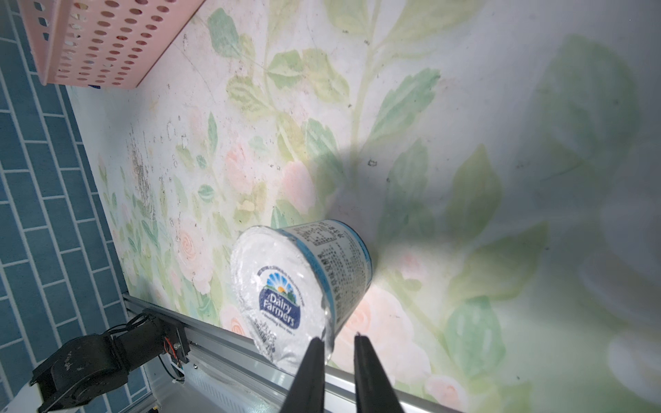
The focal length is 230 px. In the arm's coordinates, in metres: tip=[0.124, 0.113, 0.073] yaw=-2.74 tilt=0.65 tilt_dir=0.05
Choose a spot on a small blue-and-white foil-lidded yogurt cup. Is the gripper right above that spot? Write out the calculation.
Small blue-and-white foil-lidded yogurt cup: at (296, 286)
Going straight down, the gripper lands at: (396, 277)
Offset right in the image ≈ -0.023 m
Offset up in the image ≈ 0.016 m, ignoring height (the point only appears below the landing spot because of the viewpoint)
Image right, in the arm's axes = (cos(yaw), sin(yaw)) = (cos(-2.74), sin(-2.74)) = (-0.920, -0.391)
Image up, in the arm's axes = (-sin(yaw), cos(yaw)) = (0.391, -0.920)
Move = offset right × image right + offset up × image up = -0.023 × (-0.920, -0.391) + 0.016 × (0.391, -0.920) = (0.027, -0.006) m
Target = tip + move = (0.124, 0.113) + (0.027, -0.006) = (0.151, 0.107) m
Length of the move = √(0.027² + (-0.006)²) = 0.028 m
Lined up (within 0.02 m)? 0.028 ≥ 0.02, so no
